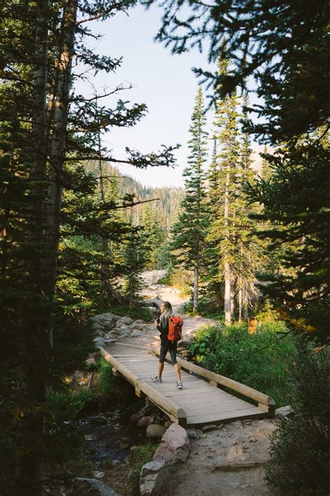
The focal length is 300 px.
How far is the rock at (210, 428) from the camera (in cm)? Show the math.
Endpoints: (201, 430), (217, 426)
Physical span ≈ 36.6 cm
Apparent span = √((217 − 201)² + (430 − 426)²) = 16 px
Depth = focal length × physical span / apparent span = 300 × 36.6 / 16 = 686.2 cm
